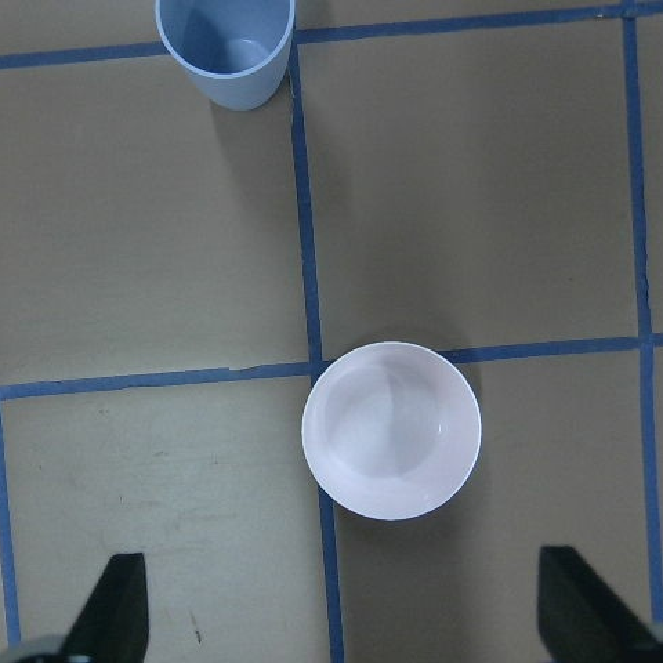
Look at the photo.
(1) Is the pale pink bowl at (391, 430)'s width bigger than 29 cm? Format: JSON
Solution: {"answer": false}
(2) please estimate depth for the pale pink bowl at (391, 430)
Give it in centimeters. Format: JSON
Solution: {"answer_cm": 47.4}
